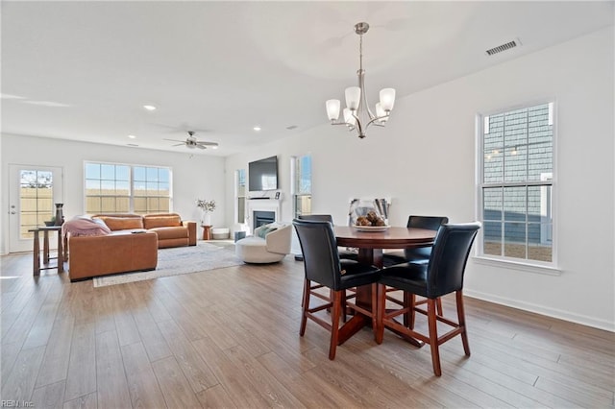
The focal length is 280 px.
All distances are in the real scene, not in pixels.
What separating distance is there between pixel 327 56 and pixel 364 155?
2.02m

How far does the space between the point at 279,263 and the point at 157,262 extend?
2.04 m

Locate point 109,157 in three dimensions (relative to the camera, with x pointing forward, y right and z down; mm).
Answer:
(7090, -5048, -1186)

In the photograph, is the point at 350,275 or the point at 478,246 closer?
the point at 350,275

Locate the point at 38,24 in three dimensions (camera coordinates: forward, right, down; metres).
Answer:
(2.30, -2.22, -1.49)

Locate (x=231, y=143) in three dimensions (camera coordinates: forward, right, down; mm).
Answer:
(7012, -1922, -1535)

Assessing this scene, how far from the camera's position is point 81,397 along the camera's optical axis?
157 cm

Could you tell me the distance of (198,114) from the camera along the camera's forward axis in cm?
474

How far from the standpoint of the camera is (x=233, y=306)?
297 centimetres

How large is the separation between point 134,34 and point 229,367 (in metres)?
2.83

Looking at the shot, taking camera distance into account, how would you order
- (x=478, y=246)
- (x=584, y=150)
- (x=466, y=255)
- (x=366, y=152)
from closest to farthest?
1. (x=466, y=255)
2. (x=584, y=150)
3. (x=478, y=246)
4. (x=366, y=152)

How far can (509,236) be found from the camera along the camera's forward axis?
10.2 feet

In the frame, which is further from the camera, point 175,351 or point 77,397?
point 175,351

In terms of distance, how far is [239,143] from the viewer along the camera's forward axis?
7020mm

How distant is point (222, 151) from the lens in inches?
316

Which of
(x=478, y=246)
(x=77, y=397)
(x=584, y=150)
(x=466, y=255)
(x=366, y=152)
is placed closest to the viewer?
(x=77, y=397)

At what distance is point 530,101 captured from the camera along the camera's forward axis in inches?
112

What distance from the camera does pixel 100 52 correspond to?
2.73 metres

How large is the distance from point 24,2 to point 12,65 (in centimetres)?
141

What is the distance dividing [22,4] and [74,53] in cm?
70

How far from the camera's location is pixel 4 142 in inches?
232

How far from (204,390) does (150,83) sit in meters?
3.44
